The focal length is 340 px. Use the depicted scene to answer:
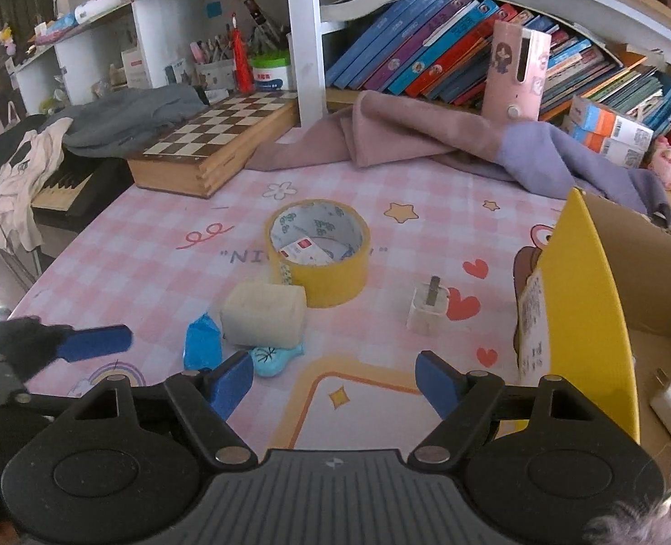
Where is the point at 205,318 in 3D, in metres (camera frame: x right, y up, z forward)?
(-0.089, -0.032, 0.220)

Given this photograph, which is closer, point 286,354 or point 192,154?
point 286,354

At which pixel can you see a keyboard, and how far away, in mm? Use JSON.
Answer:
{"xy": [67, 187], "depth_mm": 435}

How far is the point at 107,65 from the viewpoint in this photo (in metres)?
0.766

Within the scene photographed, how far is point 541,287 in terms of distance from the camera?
213 millimetres

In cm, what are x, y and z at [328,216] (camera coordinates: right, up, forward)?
(-0.7, 5.1, 30.6)

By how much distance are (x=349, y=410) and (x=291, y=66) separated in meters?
0.562

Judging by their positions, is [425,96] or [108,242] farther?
[425,96]

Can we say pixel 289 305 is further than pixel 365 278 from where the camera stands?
No

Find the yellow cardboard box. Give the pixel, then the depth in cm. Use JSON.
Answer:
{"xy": [589, 301], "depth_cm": 13.9}

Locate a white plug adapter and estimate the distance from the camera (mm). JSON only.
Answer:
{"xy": [428, 312], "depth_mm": 231}

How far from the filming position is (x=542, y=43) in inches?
12.08

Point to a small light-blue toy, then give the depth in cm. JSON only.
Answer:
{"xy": [275, 359], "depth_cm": 22.7}

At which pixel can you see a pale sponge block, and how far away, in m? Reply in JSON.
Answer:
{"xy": [264, 315], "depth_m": 0.226}

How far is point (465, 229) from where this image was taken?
332 mm

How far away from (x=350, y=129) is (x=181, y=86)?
34.7 centimetres

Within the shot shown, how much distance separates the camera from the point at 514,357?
0.230 metres

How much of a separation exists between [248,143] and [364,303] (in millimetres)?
288

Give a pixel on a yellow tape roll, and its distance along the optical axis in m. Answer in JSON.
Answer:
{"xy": [317, 251], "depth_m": 0.294}

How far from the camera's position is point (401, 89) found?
50.1 centimetres

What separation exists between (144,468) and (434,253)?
0.297 meters

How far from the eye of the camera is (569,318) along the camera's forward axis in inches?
6.28

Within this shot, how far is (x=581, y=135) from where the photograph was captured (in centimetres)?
38.1
